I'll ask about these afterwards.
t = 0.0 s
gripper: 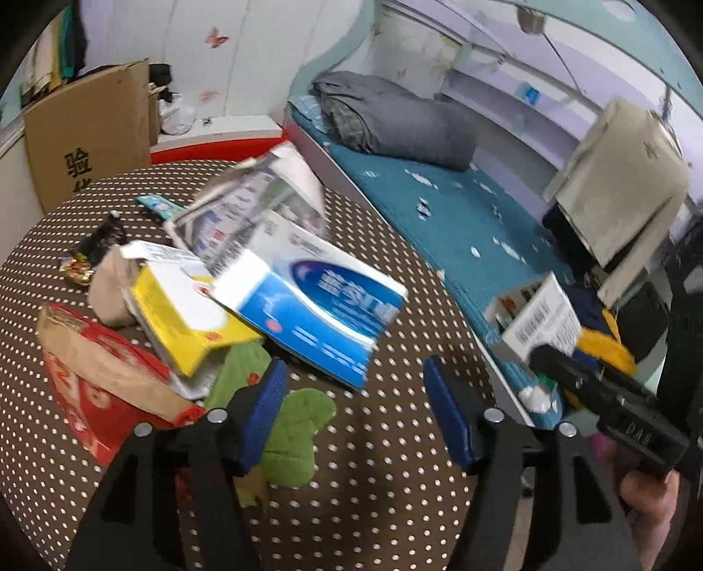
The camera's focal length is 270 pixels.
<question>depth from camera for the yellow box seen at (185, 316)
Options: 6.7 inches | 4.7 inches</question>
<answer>4.7 inches</answer>
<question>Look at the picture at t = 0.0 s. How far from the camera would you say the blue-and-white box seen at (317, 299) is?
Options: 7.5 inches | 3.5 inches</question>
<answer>7.5 inches</answer>
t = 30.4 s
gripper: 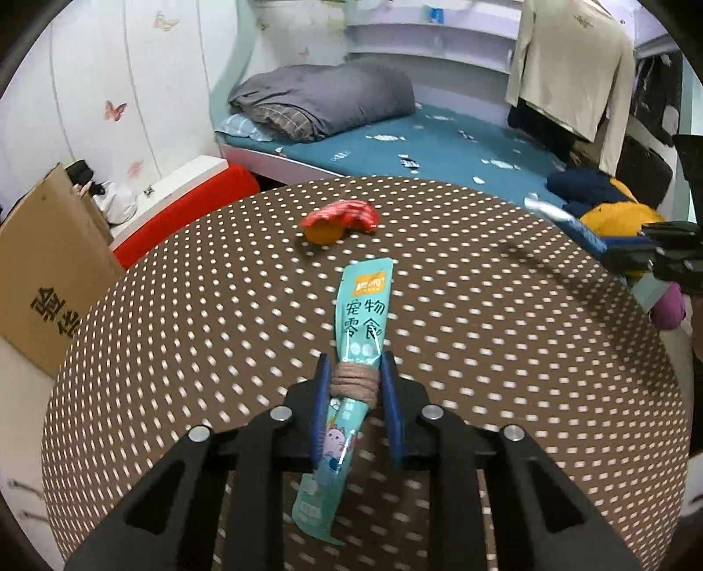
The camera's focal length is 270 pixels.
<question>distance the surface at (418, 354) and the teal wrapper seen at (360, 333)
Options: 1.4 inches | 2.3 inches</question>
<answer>1.4 inches</answer>
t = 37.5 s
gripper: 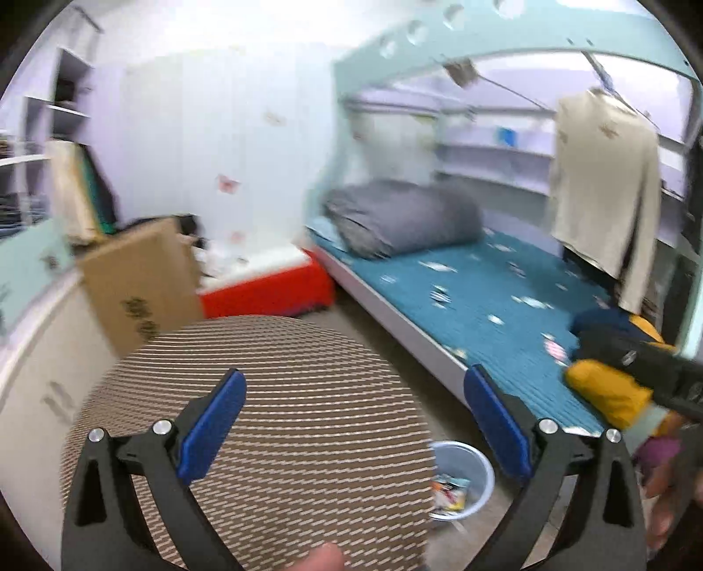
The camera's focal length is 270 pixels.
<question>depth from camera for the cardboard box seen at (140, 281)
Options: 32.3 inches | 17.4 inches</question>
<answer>32.3 inches</answer>
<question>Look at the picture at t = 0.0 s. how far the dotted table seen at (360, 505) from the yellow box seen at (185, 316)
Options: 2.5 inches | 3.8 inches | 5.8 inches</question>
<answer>5.8 inches</answer>
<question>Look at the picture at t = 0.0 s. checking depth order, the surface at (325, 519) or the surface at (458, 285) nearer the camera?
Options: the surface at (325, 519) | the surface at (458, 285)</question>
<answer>the surface at (325, 519)</answer>
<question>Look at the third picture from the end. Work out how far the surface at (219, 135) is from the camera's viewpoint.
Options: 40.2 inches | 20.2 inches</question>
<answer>40.2 inches</answer>
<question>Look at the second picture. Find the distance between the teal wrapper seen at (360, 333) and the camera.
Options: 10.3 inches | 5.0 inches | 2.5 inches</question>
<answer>5.0 inches</answer>
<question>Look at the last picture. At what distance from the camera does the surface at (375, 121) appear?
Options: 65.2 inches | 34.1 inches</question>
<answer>65.2 inches</answer>
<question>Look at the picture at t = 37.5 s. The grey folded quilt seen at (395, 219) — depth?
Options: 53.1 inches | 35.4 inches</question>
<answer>53.1 inches</answer>
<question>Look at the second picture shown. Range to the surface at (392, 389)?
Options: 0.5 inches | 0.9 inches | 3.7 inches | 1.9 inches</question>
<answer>3.7 inches</answer>
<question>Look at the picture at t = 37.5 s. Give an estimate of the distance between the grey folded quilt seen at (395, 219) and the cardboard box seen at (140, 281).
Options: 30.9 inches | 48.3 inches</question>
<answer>48.3 inches</answer>
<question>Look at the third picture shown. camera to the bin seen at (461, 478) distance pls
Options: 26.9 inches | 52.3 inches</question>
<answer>26.9 inches</answer>
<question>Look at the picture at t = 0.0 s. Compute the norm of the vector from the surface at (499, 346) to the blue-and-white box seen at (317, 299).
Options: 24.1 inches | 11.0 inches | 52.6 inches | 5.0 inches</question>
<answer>5.0 inches</answer>
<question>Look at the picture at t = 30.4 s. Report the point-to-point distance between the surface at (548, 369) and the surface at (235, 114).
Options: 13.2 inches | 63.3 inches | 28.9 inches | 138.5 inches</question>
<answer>63.3 inches</answer>
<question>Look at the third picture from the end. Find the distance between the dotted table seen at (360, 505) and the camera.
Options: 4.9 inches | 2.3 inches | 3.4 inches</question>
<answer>4.9 inches</answer>
